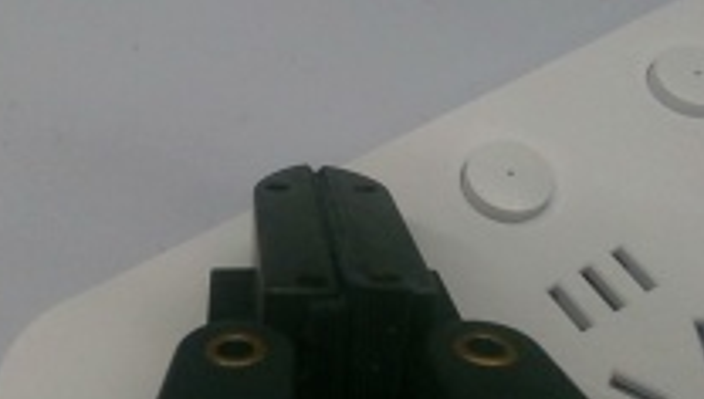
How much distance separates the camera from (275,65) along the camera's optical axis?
0.182 meters

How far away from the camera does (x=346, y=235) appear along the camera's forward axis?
3.40 inches

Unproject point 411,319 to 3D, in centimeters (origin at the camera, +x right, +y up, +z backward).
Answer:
(0.6, -1.2, -7.7)

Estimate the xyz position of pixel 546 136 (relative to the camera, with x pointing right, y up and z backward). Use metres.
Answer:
(0.033, 0.011, -0.136)

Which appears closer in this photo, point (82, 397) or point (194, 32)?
point (82, 397)

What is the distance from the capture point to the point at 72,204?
153mm

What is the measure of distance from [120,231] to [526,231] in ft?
0.266

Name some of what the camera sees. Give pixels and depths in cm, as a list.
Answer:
- white power strip (702, 201): 13.1 cm

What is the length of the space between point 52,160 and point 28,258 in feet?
0.083

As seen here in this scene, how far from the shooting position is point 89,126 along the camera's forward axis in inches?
6.50

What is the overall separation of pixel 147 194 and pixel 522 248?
8.0cm

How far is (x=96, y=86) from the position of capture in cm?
17.2

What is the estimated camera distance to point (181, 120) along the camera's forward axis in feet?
0.555

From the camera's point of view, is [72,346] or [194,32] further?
[194,32]

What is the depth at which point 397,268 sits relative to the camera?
0.080m

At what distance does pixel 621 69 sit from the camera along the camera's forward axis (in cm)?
14.7

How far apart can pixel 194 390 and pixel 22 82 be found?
0.436ft

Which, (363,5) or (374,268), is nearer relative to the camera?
(374,268)
